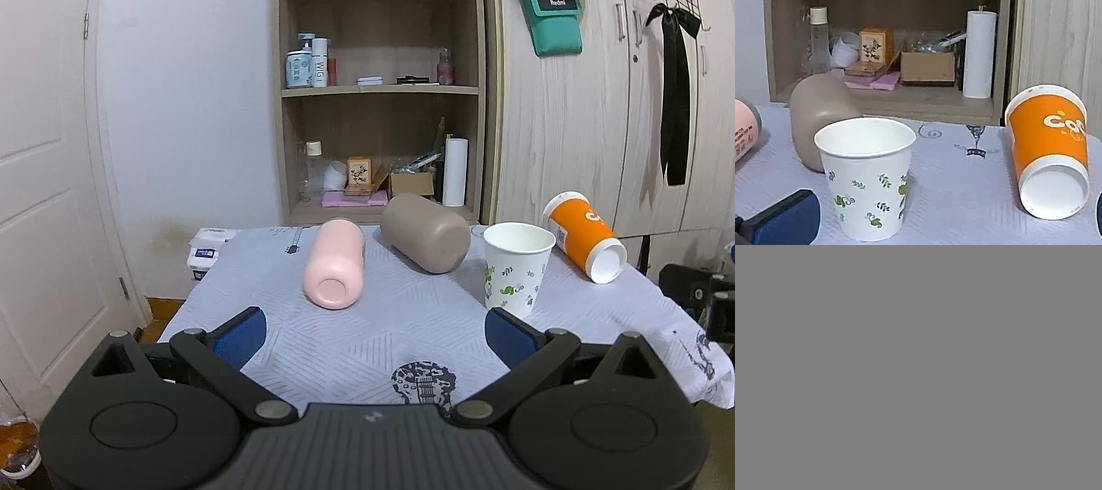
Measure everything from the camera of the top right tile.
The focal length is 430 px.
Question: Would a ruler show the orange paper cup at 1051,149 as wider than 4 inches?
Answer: no

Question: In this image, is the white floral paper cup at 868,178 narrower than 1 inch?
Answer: no

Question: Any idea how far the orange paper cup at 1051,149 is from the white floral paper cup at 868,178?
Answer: 6.3 inches

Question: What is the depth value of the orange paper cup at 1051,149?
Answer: 14.5 inches

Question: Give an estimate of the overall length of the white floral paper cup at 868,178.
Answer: 3.9 inches

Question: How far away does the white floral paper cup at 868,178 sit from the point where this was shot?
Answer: 11.8 inches

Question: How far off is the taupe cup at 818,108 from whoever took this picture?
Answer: 15.8 inches

